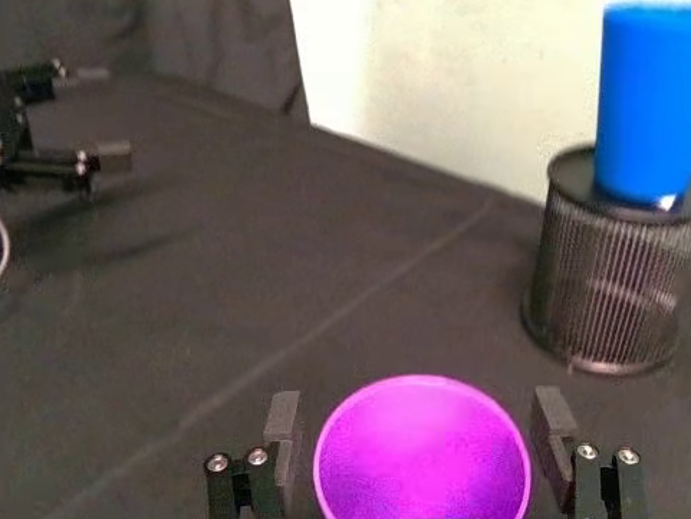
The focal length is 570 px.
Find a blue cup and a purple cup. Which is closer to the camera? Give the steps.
Blue cup: at (671, 58), depth: about 22.5 cm
Purple cup: at (415, 447), depth: about 17.7 cm
Compare the depths: 17.7 < 22.5
Answer: purple cup
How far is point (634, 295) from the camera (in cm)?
27.4
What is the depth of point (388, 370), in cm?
30.7
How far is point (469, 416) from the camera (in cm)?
16.7
